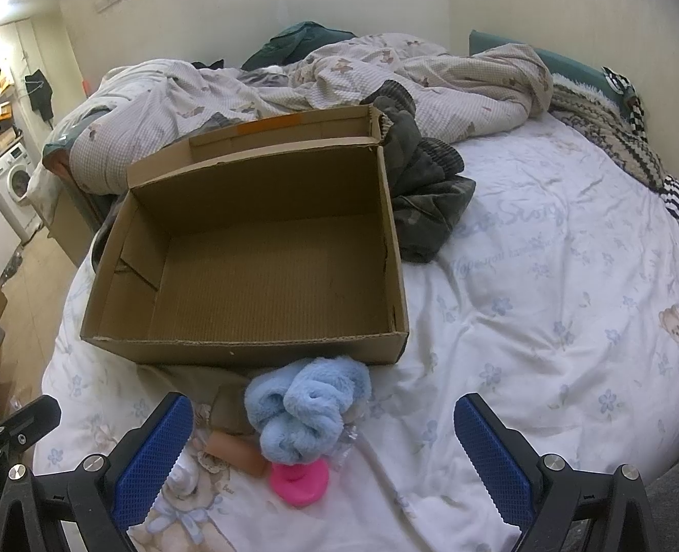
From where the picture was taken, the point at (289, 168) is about 298 millimeters away.
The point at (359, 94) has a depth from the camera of 485 millimeters.
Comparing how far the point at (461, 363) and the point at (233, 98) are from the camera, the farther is the point at (233, 98).
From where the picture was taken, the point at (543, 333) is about 266 millimeters away.
